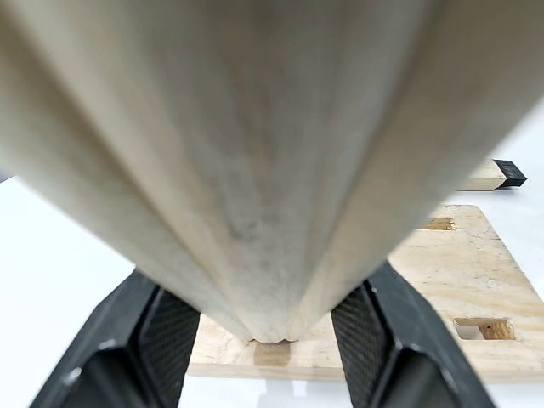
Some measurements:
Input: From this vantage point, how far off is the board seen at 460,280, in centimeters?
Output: It's 15.1 cm away.
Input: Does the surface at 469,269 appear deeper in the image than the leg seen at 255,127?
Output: yes
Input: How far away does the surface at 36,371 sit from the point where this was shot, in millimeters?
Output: 150 mm or so.
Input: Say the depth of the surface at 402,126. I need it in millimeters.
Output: Estimated at 38 mm.
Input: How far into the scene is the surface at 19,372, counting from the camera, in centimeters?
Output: 14.9 cm.
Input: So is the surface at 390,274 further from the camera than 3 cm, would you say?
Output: yes
